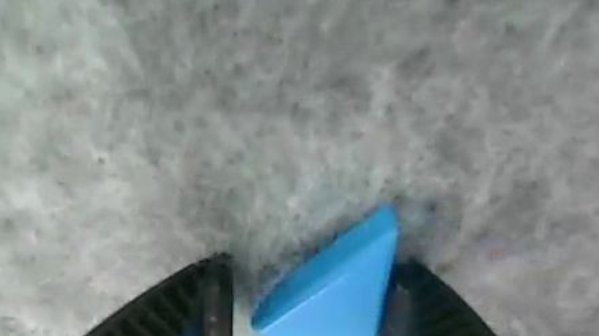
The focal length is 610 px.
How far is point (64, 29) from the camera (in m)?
0.090
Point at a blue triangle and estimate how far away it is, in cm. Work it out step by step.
Location: (333, 303)
Opposite edges: (275, 286), (383, 307)
Apparent size = sqrt((383 - 275)^2 + (307 - 286)^2) = 110 px
Real size ≈ 2.0 cm
Distance from the camera = focal length * real size / apparent size = 610 * 2.0 / 110 = 11.1 cm
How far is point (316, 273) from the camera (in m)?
0.110
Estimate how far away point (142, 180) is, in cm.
10.3
